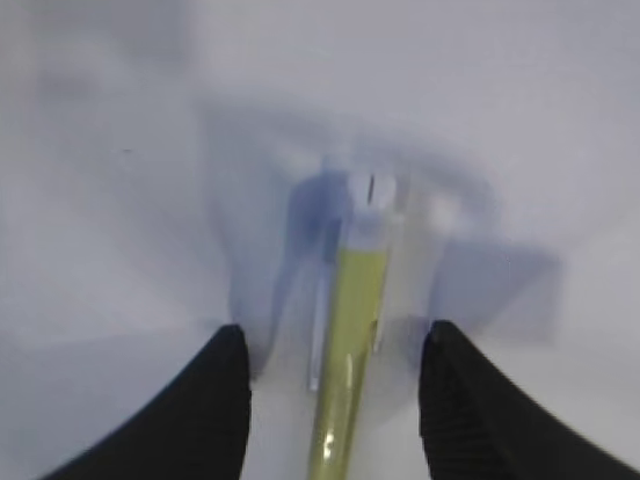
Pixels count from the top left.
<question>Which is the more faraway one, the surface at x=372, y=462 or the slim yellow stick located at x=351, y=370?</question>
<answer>The surface at x=372, y=462 is the farther one.</answer>
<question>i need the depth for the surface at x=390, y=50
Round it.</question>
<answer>The depth is 10 centimeters.</answer>
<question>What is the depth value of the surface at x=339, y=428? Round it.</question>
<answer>Depth: 12 centimeters.</answer>
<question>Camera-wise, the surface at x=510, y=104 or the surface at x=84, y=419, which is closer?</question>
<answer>The surface at x=510, y=104, I think.</answer>
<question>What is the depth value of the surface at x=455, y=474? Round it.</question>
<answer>Looks like 9 centimeters.</answer>
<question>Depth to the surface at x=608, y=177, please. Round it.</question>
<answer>Somewhere near 11 centimeters.</answer>
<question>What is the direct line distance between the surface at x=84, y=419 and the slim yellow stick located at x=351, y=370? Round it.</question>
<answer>My estimate is 6 centimeters.</answer>
